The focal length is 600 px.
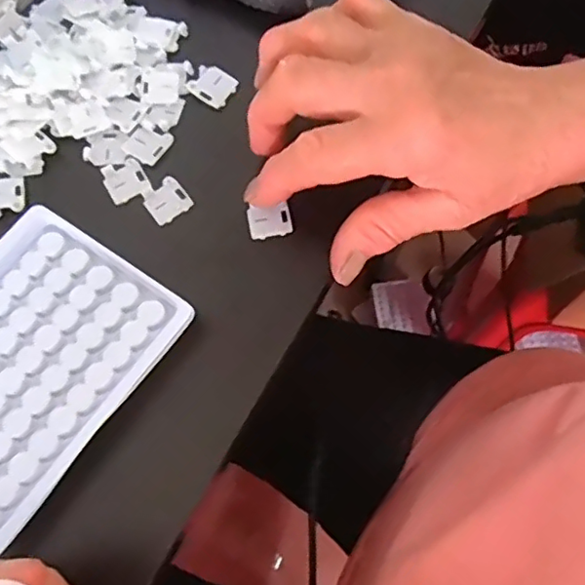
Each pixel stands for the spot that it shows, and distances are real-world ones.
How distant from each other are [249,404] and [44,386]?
0.09 meters

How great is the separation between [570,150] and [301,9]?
16.7 cm

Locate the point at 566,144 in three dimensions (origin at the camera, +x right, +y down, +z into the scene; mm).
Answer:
(115, -62, 245)

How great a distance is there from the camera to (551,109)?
0.25 metres

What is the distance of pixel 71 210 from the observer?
30.1 centimetres

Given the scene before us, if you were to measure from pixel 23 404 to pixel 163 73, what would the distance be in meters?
0.18

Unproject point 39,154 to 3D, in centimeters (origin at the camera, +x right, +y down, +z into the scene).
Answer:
(-12.8, -7.0, 31.2)

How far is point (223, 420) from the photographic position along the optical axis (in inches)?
10.58

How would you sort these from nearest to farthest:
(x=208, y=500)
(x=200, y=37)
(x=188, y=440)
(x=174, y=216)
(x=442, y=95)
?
(x=442, y=95) < (x=188, y=440) < (x=174, y=216) < (x=200, y=37) < (x=208, y=500)

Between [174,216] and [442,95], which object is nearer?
[442,95]

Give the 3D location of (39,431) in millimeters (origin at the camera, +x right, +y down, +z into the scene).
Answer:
(-107, 59, 258)

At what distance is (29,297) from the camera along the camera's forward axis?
281mm

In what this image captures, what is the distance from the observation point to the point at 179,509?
259 mm

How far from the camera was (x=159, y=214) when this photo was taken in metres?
0.30

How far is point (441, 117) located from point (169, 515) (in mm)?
199

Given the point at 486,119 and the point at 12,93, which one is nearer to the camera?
the point at 486,119

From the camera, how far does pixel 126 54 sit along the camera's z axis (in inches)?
13.05

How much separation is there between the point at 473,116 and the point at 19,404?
8.86 inches

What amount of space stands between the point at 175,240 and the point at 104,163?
0.06 metres

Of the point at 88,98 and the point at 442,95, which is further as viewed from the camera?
the point at 88,98

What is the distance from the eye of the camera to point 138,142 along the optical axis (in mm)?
314

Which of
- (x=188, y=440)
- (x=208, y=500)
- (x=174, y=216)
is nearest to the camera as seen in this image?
(x=188, y=440)

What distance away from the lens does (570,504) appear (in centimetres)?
20.5
